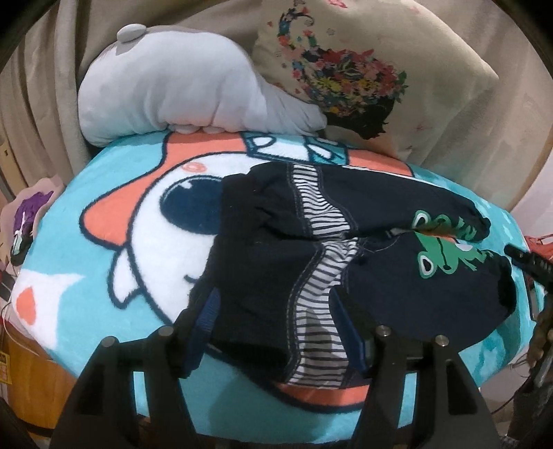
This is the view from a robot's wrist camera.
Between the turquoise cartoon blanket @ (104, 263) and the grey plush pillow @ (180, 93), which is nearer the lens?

The turquoise cartoon blanket.

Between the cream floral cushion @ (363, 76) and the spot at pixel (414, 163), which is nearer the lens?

The cream floral cushion @ (363, 76).

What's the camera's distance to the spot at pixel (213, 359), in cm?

12.9 cm.

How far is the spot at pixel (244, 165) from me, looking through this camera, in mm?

266 mm.

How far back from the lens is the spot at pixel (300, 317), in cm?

13.9 cm.

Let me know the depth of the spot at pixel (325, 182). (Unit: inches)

8.7 in.

